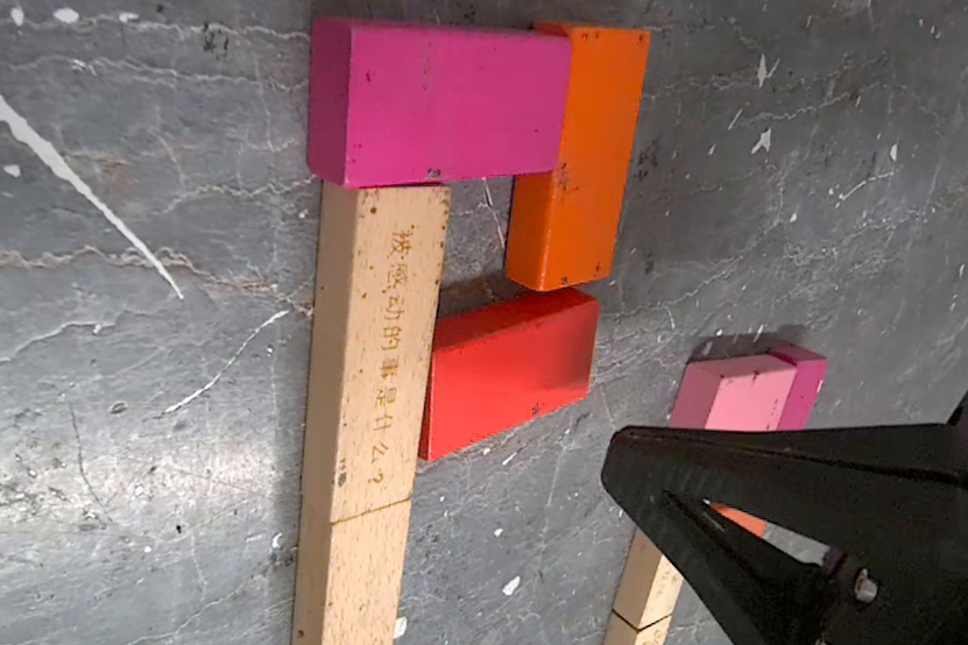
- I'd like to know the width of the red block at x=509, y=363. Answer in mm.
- 34 millimetres
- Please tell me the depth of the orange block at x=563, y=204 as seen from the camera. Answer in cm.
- 19.4 centimetres
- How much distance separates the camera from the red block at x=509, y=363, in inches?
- 8.0 inches
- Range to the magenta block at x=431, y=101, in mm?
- 158 millimetres
